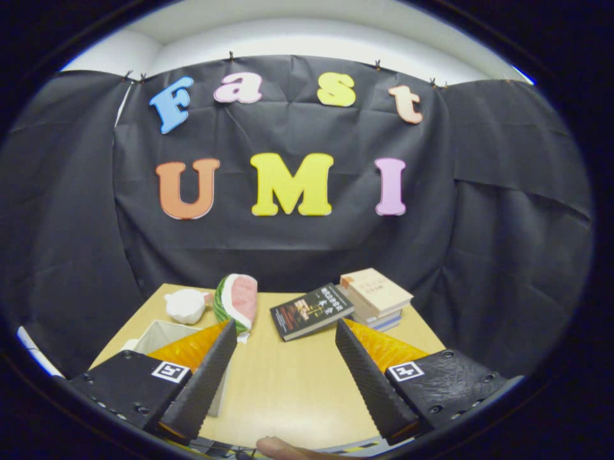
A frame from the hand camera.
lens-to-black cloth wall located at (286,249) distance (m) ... 0.924
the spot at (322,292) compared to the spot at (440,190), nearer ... spot at (322,292)
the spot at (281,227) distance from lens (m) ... 0.907
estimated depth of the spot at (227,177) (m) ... 0.837
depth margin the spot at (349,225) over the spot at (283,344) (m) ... 0.374
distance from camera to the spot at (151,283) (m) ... 0.887
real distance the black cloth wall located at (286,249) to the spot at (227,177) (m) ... 0.456
